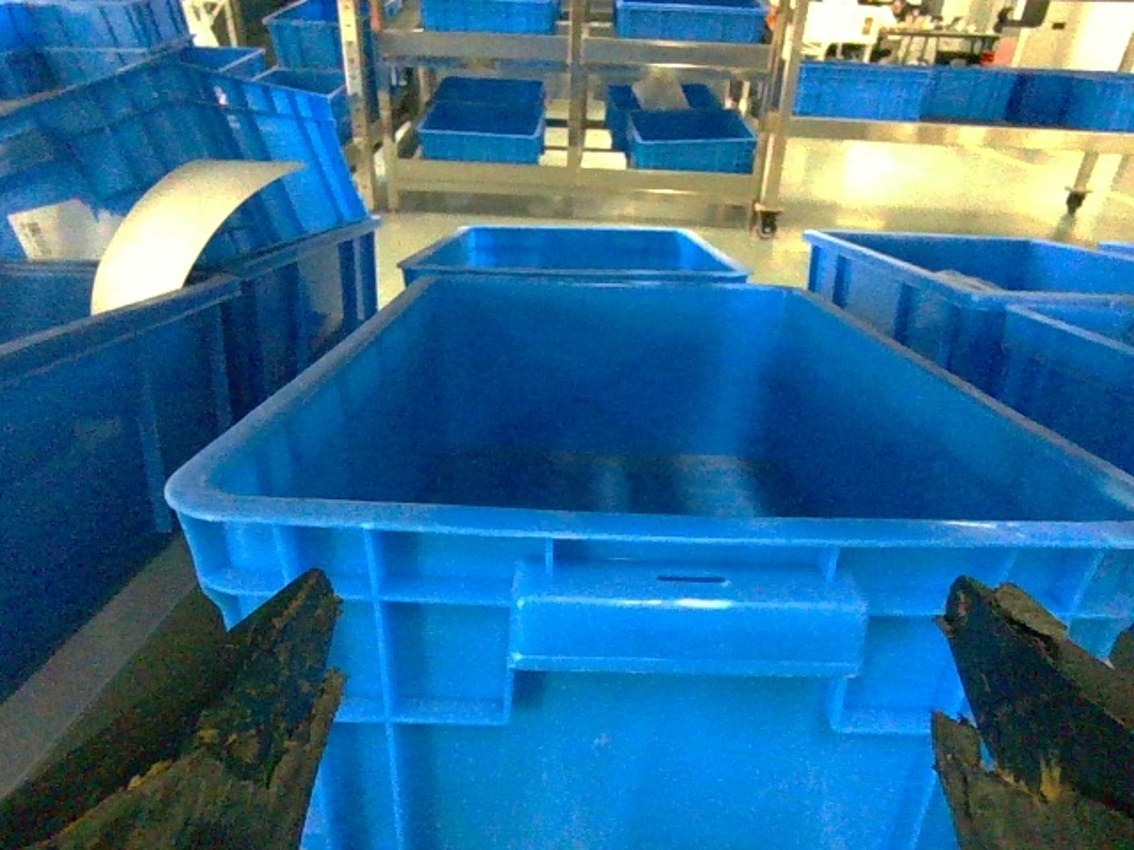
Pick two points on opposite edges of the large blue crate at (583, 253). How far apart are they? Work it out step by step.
Actual size ≈ 32.5 cm
Opposite edges: (413, 255), (723, 253)
Size in pixels = √((723 - 413)² + (255 - 253)²) = 310 px
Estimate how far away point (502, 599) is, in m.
0.208
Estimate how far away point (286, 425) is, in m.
0.278
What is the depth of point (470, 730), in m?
0.236
